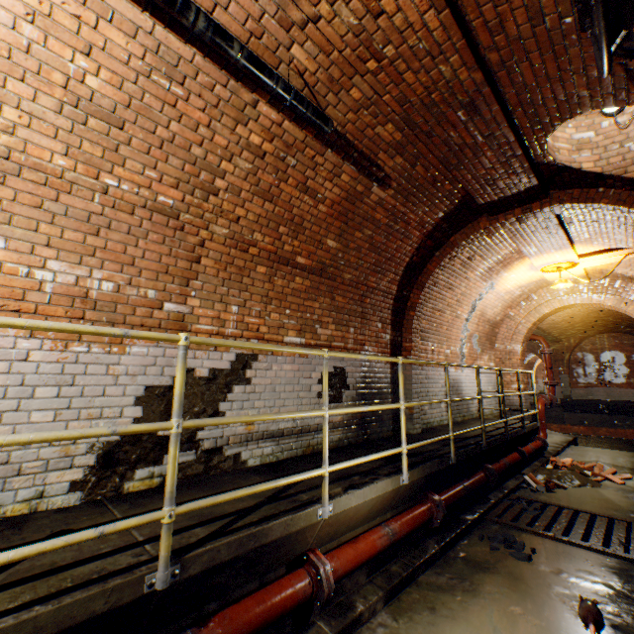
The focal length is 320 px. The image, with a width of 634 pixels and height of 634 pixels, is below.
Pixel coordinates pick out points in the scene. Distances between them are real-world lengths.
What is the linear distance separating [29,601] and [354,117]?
4.33 m

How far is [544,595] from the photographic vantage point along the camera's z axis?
9.73ft

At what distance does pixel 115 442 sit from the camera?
2783 mm

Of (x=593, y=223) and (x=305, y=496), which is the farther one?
(x=593, y=223)

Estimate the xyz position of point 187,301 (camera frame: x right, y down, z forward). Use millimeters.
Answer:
(-1373, -163, 3367)

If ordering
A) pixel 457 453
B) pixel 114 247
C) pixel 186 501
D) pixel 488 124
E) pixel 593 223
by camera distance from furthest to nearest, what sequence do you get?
pixel 593 223 > pixel 457 453 > pixel 488 124 > pixel 114 247 > pixel 186 501

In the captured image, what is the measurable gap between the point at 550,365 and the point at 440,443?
24.4 feet

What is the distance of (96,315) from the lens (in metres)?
2.79

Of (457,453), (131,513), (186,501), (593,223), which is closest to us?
(131,513)

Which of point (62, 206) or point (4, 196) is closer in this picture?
point (4, 196)

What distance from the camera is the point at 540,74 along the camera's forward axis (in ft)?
9.65

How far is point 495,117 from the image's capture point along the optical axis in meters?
3.40

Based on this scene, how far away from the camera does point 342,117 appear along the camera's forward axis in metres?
3.40

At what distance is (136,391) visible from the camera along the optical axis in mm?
2934

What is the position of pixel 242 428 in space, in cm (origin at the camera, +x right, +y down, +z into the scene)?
(-87, 129, 367)

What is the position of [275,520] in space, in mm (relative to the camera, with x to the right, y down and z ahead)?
(-291, 1441, 2244)

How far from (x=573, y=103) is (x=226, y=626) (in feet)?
17.1

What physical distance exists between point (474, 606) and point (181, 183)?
4.76 meters

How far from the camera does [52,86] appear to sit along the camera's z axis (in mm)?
2342

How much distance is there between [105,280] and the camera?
2852 mm

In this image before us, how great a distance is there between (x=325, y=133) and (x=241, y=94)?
2.76 ft

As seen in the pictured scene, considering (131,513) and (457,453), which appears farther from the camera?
(457,453)

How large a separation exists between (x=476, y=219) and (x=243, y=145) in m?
4.36
